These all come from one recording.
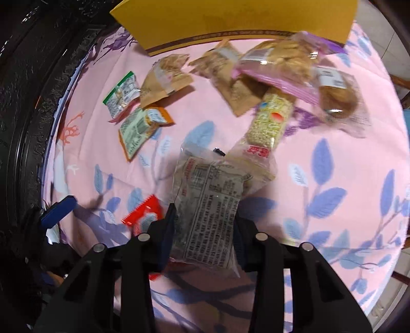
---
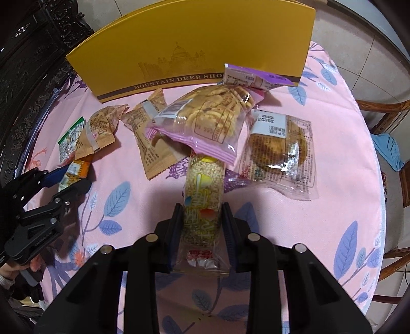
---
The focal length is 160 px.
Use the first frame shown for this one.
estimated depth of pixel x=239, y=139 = 14.8 centimeters
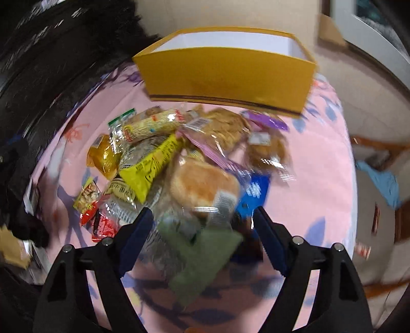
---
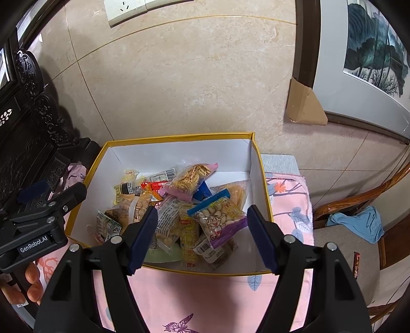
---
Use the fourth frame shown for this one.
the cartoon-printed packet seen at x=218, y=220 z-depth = 21.1 centimeters
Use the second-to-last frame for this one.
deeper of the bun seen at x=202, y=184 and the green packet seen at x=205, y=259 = the bun
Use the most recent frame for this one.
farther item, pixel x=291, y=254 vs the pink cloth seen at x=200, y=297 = the pink cloth seen at x=200, y=297
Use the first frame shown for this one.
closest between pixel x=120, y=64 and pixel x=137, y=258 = pixel x=137, y=258
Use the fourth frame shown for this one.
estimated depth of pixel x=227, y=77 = 26.3 centimeters
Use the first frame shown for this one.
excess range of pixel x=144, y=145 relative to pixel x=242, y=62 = 7.1 centimeters
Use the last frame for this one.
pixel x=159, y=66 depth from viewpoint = 25.4 centimeters
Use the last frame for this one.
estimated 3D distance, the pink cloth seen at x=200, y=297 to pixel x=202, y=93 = 38.9 centimeters
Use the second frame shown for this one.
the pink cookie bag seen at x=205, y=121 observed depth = 10.5 centimeters
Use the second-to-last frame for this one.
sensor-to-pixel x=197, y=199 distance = 13.9 centimeters
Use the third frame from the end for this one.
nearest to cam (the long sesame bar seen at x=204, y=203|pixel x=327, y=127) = the long sesame bar seen at x=204, y=203
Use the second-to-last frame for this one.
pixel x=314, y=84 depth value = 30.2 centimeters
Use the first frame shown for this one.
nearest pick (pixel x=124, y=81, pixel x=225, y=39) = pixel x=225, y=39
